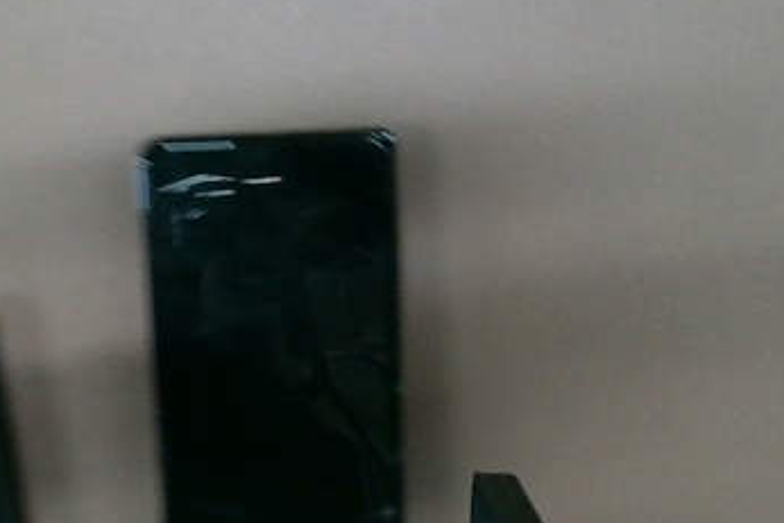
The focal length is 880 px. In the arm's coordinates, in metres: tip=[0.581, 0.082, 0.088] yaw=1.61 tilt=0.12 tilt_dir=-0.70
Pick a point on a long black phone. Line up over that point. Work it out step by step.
Long black phone: at (275, 388)
Going straight down, the gripper lands at: (254, 343)
Offset right in the image ≈ 0.006 m
Offset up in the image ≈ -0.012 m
Image right, in the arm's axes = (cos(yaw), sin(yaw)) = (cos(1.61), sin(1.61)) = (-0.039, 0.999)
Image up, in the arm's axes = (-sin(yaw), cos(yaw)) = (-0.999, -0.039)
Move = offset right × image right + offset up × image up = 0.006 × (-0.039, 0.999) + (-0.012) × (-0.999, -0.039) = (0.012, 0.006) m
Goal = tip + move = (0.581, 0.082) + (0.012, 0.006) = (0.593, 0.088) m
Distance to move = √(0.012² + 0.006²) = 0.013 m
Lined up before moving (within 0.02 m)? 0.013 < 0.02, so yes
